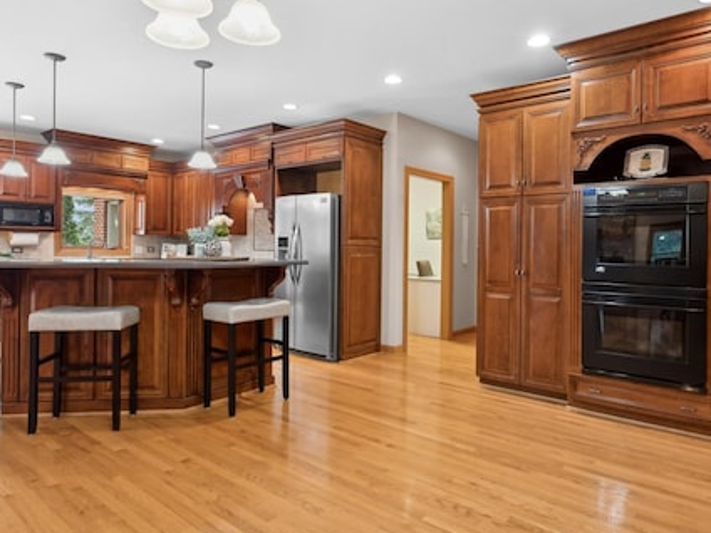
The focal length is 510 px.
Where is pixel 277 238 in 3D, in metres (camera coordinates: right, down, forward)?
(-0.85, -0.32, 5.61)

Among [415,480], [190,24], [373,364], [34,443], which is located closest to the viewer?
[190,24]

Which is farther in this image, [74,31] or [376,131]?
[376,131]

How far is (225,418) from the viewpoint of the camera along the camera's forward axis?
346cm

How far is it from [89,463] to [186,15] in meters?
2.28

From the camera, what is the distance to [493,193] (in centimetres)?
399

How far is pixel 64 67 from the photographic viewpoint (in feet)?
13.6

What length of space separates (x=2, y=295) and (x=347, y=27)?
282 cm

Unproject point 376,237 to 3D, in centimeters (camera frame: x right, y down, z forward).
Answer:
(24, -33, 548)

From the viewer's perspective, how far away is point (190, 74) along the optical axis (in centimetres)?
430

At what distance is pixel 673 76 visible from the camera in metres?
3.00

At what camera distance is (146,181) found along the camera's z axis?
7.25 metres

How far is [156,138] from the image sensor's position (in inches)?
274

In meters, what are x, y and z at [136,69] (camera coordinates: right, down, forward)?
(-1.80, -1.64, 4.16)

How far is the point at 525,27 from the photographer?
3167mm

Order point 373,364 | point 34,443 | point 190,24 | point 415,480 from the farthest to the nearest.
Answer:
1. point 373,364
2. point 34,443
3. point 415,480
4. point 190,24

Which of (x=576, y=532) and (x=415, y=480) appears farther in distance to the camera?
(x=415, y=480)

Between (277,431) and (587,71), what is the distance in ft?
10.3

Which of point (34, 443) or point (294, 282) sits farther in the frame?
point (294, 282)

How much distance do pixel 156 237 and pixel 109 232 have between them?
758 mm

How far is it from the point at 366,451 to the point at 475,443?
0.65 meters

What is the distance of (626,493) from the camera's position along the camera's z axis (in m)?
2.42

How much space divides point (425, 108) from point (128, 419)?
3.84 meters
